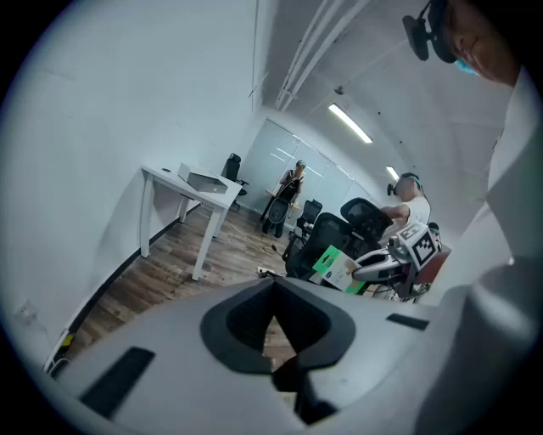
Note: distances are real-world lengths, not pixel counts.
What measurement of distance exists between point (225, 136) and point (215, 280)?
1900 mm

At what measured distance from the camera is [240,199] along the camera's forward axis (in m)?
3.373

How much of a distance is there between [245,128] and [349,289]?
10.685 ft

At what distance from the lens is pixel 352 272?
241 mm

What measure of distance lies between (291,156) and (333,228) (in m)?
2.909

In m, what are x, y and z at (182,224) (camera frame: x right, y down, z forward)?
(-1.147, 0.108, 1.449)

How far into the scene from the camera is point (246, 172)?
3176 millimetres

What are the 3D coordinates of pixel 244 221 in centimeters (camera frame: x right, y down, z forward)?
(-56.0, 10.2, 257.7)

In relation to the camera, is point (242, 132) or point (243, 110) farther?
point (242, 132)

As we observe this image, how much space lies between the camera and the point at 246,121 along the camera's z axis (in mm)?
2299

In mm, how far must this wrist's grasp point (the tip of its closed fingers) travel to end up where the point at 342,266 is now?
209

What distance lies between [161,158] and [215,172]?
1566 millimetres

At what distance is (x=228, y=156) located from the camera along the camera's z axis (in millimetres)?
2529

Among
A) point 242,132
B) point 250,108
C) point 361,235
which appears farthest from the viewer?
point 242,132

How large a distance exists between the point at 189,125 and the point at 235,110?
40.33 inches

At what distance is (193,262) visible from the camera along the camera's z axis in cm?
107.1

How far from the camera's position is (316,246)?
88.8cm

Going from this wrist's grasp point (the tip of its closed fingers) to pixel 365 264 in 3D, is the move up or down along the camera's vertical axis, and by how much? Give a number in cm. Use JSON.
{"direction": "down", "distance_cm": 6.5}

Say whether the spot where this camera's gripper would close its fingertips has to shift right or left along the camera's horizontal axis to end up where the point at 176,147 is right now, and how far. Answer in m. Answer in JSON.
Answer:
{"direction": "left", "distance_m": 0.734}

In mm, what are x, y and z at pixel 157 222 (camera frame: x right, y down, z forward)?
(-1040, 53, 931)

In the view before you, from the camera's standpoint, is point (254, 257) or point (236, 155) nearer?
point (254, 257)

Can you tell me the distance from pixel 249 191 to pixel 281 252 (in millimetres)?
1915

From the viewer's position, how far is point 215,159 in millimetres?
1811

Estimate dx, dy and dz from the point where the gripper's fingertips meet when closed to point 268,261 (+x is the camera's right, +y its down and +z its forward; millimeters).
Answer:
(-59, 577, 1626)

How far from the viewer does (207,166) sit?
1.650 metres

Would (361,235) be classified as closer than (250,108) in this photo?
Yes

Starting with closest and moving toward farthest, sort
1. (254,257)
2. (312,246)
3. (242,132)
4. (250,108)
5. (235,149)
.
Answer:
(312,246)
(254,257)
(250,108)
(242,132)
(235,149)
